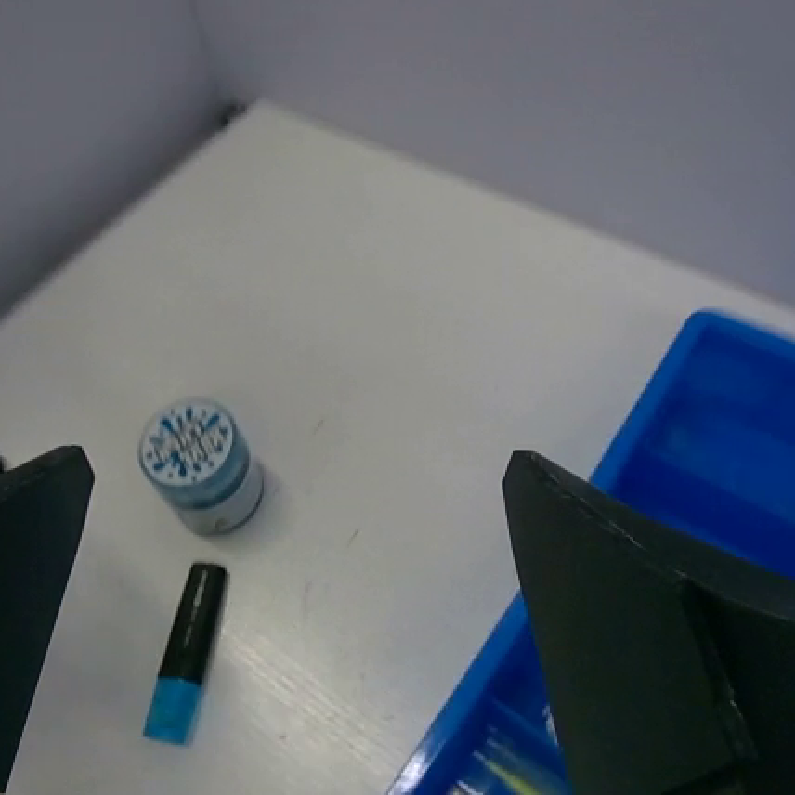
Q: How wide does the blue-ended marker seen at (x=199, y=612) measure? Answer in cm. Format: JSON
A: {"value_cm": 2.8}
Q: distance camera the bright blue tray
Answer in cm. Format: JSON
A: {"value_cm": 45.5}
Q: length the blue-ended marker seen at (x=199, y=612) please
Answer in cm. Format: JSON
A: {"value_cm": 10.1}
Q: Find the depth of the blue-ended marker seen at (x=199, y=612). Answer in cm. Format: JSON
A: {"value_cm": 44.3}
